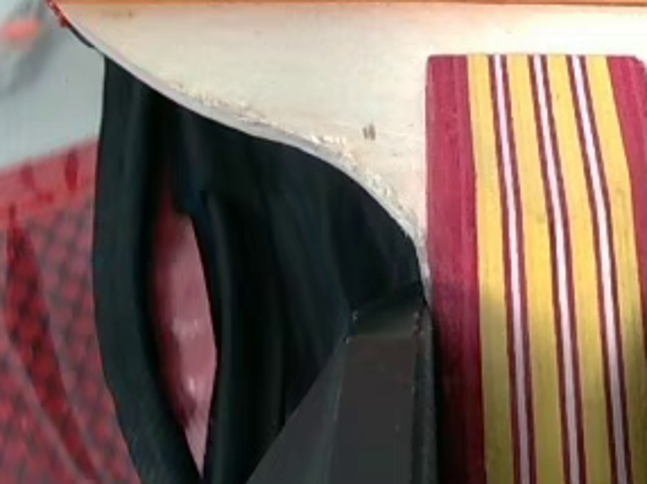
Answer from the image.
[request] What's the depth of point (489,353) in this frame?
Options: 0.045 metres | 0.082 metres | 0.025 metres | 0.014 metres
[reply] 0.082 metres
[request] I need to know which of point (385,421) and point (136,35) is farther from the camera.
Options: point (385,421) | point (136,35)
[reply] point (136,35)
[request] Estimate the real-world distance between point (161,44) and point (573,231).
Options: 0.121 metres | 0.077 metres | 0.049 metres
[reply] 0.049 metres
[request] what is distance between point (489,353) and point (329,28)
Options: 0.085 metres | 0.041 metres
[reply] 0.041 metres
